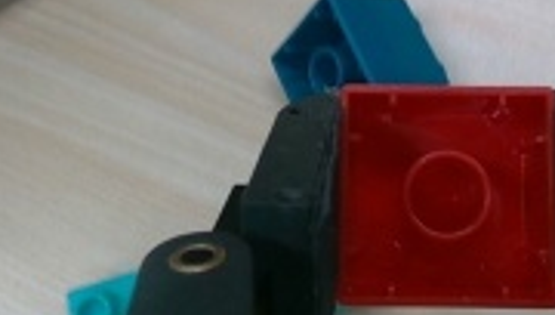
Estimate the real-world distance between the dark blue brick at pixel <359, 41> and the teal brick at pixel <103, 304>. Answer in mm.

distance from the dark blue brick at pixel <359, 41> to the teal brick at pixel <103, 304> is roughly 88 mm

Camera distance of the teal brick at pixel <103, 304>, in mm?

Seen from the camera, the teal brick at pixel <103, 304> lies at a depth of 170 mm.

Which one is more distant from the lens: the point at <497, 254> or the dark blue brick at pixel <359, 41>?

Given the point at <497, 254> and the dark blue brick at pixel <359, 41>, the farther one from the lens is the dark blue brick at pixel <359, 41>.

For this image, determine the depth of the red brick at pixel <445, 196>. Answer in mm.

The depth of the red brick at pixel <445, 196> is 91 mm.

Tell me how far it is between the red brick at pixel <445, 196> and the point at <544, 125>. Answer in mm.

From the red brick at pixel <445, 196> to the point at <544, 125> it is 17 mm.

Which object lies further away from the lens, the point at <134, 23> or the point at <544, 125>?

Of the point at <134, 23> and the point at <544, 125>, the one sitting further away is the point at <134, 23>.

